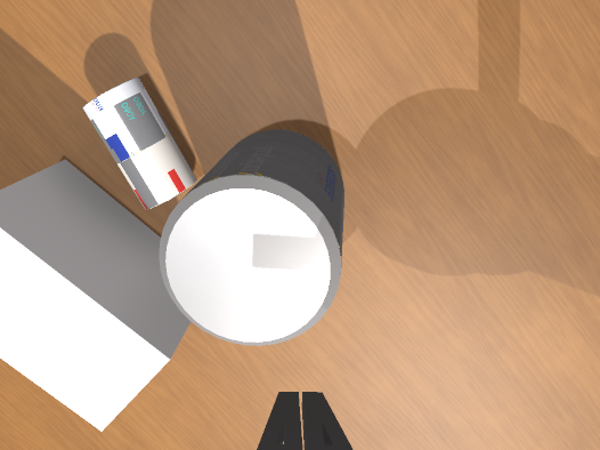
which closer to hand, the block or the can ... The can.
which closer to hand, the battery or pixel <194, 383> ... The battery.
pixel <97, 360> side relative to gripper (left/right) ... Left.
